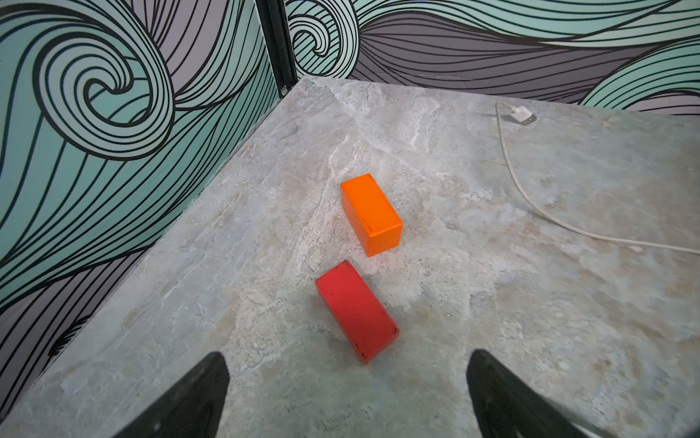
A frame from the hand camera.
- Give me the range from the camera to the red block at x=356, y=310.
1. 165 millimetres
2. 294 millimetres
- 1
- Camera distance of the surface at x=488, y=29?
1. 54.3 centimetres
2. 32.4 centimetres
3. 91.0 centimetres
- 2
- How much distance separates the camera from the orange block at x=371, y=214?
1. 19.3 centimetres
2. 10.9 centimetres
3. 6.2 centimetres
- 1
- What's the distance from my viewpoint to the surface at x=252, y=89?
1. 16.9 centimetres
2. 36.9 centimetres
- 2
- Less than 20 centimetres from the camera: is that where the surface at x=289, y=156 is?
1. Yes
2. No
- 2
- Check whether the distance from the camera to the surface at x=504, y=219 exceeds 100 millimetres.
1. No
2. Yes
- 2
